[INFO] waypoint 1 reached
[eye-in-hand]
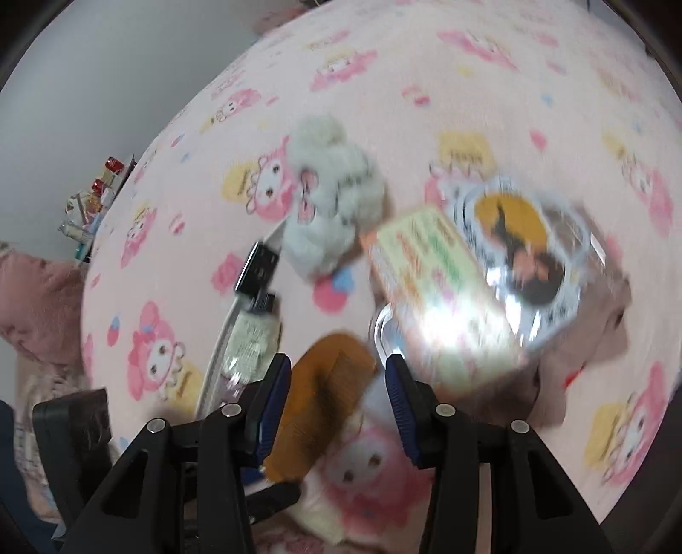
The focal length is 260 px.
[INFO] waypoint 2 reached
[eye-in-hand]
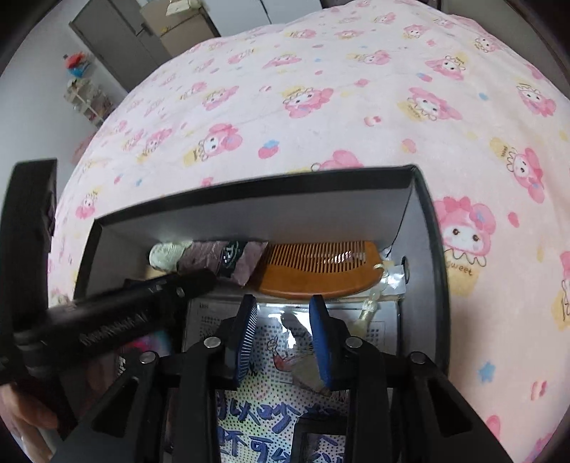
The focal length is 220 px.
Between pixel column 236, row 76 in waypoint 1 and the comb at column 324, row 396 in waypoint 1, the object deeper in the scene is pixel column 236, row 76 in waypoint 1.
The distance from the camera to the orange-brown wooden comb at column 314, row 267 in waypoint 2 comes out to 0.160 m.
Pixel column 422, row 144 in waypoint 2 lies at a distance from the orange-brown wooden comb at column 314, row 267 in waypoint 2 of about 0.180 m.
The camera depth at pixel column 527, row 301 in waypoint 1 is 0.099 m.
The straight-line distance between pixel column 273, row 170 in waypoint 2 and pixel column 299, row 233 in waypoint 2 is 0.111 m.
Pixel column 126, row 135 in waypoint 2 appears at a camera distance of 0.457 m.
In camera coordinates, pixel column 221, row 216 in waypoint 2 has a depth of 0.145 m.
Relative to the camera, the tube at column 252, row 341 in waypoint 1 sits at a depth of 0.157 m.
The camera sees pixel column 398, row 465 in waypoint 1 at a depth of 0.111 m.
